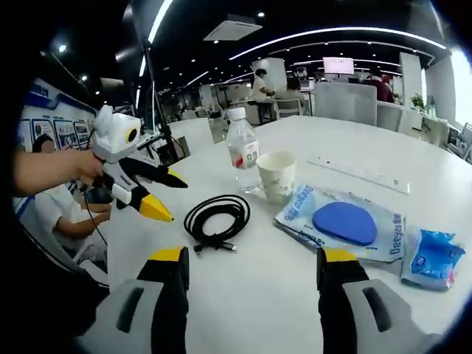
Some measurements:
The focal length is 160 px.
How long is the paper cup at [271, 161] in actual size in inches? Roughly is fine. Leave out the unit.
4
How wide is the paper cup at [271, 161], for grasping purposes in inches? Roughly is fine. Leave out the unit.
2
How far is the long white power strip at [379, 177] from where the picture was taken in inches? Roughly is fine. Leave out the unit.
12
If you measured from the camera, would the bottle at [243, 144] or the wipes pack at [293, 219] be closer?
wipes pack
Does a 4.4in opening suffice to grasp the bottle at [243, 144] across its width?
Yes.
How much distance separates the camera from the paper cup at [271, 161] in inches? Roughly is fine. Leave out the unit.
12
